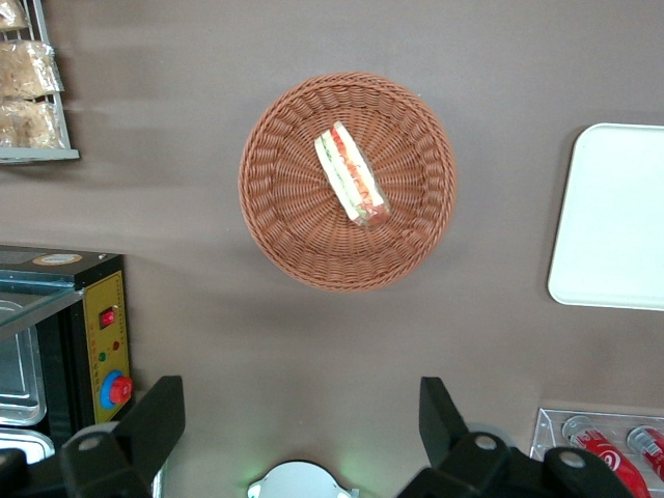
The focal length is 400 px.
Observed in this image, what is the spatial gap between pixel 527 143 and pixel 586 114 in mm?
86

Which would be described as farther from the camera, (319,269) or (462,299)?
(462,299)

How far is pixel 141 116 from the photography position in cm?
59.0

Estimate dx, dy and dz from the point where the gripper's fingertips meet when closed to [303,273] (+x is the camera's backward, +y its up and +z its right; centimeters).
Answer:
(-41.9, 2.5, -3.3)

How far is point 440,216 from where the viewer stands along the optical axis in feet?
1.790

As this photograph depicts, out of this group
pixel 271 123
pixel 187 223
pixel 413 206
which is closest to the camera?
pixel 271 123

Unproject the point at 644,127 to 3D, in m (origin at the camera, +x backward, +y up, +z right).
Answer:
(-0.553, 0.176, 0.428)

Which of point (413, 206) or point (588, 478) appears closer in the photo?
point (588, 478)

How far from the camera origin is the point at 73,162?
2.009 feet

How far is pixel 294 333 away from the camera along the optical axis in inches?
26.04

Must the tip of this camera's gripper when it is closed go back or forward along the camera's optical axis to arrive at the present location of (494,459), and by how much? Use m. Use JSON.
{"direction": "back", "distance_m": 0.066}

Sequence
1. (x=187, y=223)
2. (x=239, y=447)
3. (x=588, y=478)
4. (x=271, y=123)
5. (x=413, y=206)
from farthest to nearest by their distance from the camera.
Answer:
(x=239, y=447)
(x=187, y=223)
(x=413, y=206)
(x=271, y=123)
(x=588, y=478)

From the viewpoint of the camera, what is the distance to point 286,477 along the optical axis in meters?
0.681

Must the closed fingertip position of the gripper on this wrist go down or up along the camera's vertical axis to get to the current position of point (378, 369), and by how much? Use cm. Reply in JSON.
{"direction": "down", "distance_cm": 14.0}

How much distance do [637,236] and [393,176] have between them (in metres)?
0.372

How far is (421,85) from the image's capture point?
0.558 metres

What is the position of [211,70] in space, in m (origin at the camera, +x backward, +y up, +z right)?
(-0.569, 0.262, -0.176)

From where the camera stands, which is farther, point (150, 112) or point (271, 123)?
point (150, 112)

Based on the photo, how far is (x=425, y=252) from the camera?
559 millimetres

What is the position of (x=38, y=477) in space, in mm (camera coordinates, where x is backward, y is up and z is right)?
(-99, -55, -73)

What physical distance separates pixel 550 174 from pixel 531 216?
6.4 centimetres

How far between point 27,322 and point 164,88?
0.356 metres

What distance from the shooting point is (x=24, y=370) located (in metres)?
0.551

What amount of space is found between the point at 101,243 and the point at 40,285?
0.410ft

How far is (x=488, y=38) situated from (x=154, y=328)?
2.204 feet

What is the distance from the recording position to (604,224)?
1.930 feet

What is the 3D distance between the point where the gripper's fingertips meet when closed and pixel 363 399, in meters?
0.560
